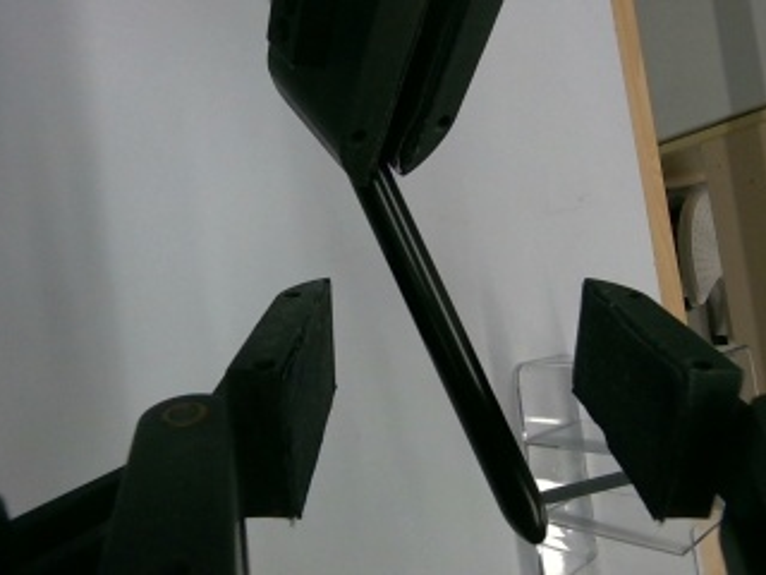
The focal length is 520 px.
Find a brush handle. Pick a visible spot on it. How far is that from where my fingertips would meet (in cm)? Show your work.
Where the fingertips would meet: pixel (451, 317), depth ~ 11.2 cm
Brush handle: pixel (434, 315), depth ~ 9.1 cm
Forward = object depth - fingertip depth = 9.1 - 11.2 = -2.1 cm
Right of the fingertips ~ -0.5 cm
Down from the fingertips ~ -0.2 cm
Straight-line distance = sqrt(forward**2 + right**2 + down**2) = sqrt((-2.1)**2 + (-0.5)**2 + (-0.2)**2) = 2.2 cm
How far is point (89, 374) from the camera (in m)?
0.161
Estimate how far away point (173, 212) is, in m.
0.184
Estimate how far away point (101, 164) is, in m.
0.171
